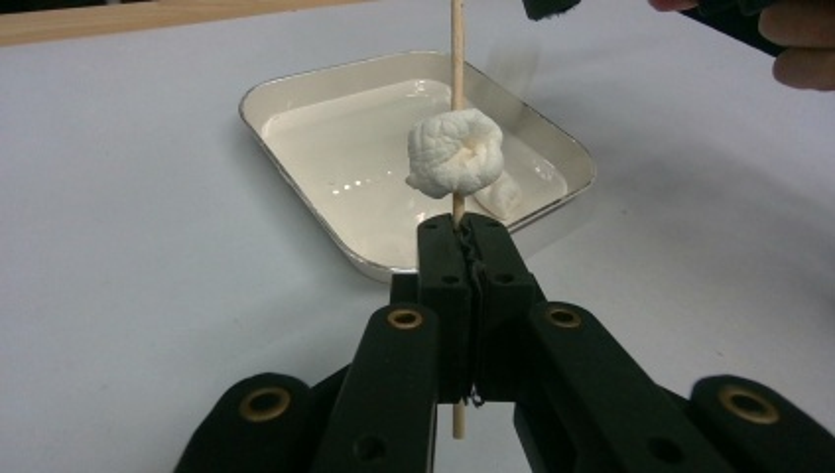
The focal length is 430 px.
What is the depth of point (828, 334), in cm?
19.6
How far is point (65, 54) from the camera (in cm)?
25.8
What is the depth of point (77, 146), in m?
0.208
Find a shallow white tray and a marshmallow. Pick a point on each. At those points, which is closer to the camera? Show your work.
Shallow white tray: at (331, 117), depth ≈ 24.8 cm
Marshmallow: at (455, 162), depth ≈ 11.2 cm
Compare the depths: 11.2 < 24.8
Answer: marshmallow
